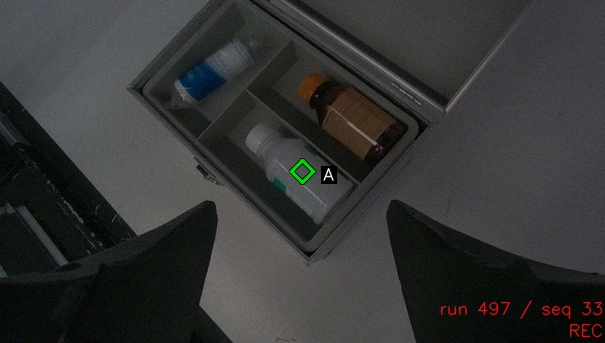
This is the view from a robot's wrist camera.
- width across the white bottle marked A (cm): 4.4
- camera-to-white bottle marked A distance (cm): 25.9
